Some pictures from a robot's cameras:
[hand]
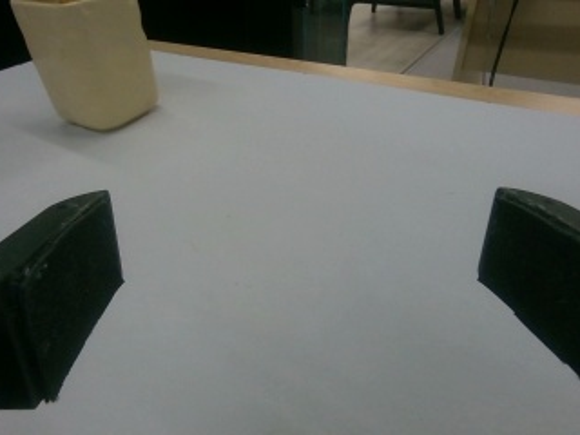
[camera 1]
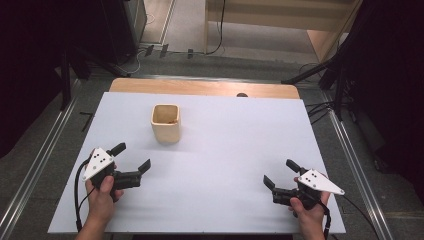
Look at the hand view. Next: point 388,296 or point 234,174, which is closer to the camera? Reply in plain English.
Between point 388,296 and point 234,174, the one that comes first in depth is point 388,296.

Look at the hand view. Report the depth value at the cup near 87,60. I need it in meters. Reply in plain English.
The distance from the camera to the cup near 87,60 comes out to 0.320 metres.

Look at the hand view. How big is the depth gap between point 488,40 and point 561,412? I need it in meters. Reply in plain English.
The depth gap between point 561,412 and the farther point 488,40 is 1.243 metres.

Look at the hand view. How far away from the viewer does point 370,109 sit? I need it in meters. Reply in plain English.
The camera sees point 370,109 at a depth of 0.387 metres.

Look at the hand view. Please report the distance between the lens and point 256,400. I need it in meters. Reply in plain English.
The z-distance from the camera to point 256,400 is 0.164 metres.

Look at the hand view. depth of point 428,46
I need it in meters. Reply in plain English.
Point 428,46 has a depth from the camera of 2.903 metres.

